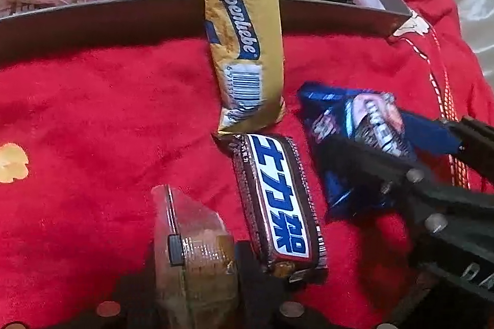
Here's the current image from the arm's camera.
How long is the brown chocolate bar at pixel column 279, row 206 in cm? 7cm.
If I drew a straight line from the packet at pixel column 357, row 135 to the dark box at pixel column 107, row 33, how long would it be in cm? 12cm.
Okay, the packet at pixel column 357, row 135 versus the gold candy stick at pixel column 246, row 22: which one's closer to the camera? The gold candy stick.
